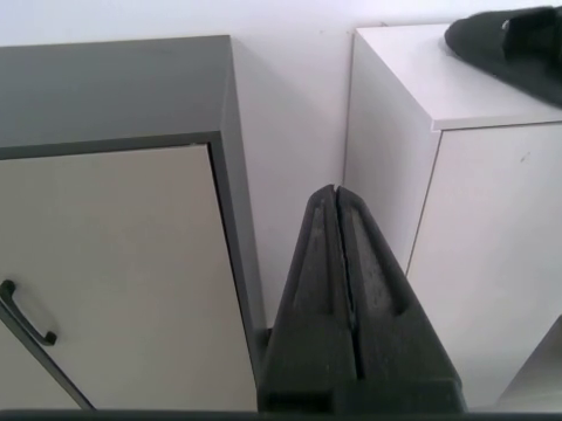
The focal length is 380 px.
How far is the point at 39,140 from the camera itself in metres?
0.277

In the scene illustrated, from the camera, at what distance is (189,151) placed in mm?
278

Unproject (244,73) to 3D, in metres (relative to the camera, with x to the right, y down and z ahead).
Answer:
(-0.046, -0.174, 0.488)

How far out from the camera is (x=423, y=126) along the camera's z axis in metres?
0.292

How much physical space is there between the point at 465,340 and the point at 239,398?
0.317 metres

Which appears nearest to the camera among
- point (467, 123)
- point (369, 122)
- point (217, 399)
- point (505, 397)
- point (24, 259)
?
point (467, 123)

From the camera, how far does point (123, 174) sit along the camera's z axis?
28.6 centimetres

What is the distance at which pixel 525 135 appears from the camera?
0.287 m

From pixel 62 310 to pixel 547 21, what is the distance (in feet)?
1.642

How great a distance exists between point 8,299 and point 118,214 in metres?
0.143

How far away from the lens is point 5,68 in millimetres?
394

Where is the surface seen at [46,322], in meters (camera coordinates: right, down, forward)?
(-0.233, 0.111, 0.390)

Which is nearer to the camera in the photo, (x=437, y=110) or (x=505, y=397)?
(x=437, y=110)

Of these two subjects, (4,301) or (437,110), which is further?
(4,301)

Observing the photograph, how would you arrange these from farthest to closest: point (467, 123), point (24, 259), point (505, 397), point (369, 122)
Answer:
point (505, 397) → point (369, 122) → point (24, 259) → point (467, 123)

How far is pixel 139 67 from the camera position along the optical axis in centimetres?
37.8

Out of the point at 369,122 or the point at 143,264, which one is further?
the point at 369,122

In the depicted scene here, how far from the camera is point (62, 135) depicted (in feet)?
0.924

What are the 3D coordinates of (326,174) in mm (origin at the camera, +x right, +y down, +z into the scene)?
(72, -56, 601)

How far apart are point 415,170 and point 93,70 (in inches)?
12.45

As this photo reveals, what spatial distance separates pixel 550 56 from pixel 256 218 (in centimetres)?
46.1

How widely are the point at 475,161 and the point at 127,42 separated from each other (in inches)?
15.45

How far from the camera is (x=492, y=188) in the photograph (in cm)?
31.9
